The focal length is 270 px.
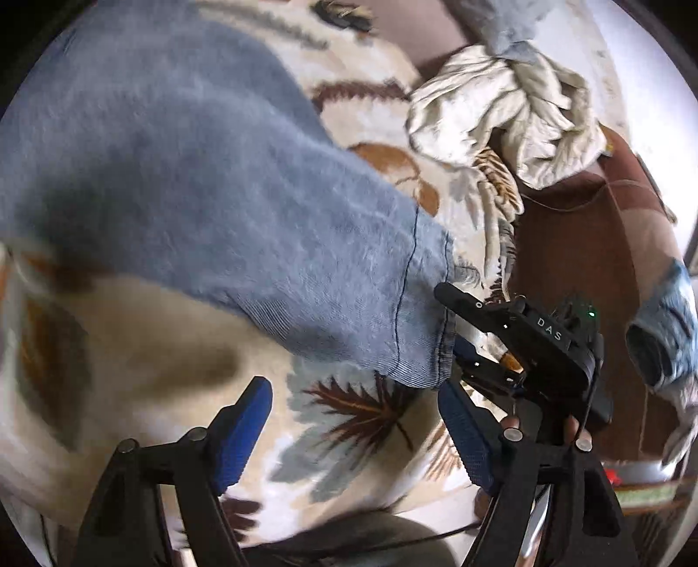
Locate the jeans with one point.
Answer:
[210,183]

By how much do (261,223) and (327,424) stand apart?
133mm

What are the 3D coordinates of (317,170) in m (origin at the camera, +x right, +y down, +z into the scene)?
(-0.023, -0.089, 0.159)

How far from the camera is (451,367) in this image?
229mm

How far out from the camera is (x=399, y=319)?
0.668ft

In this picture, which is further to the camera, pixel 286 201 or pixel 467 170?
pixel 467 170

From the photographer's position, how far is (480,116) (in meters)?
0.363

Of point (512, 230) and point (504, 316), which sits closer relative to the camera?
point (504, 316)

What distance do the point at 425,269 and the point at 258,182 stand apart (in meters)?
0.150

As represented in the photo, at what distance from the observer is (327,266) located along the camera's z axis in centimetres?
16.5

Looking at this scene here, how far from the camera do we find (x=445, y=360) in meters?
0.226

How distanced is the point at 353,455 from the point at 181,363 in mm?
138

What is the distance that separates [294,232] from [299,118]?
0.299 ft

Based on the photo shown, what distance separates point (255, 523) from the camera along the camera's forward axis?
12.2cm

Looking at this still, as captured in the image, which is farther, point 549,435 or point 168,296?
point 549,435

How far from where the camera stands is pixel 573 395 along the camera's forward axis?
13.8 centimetres

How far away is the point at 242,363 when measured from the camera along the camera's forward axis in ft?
0.441

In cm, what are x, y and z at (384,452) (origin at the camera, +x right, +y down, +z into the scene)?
(2.6, 12.5, 20.5)
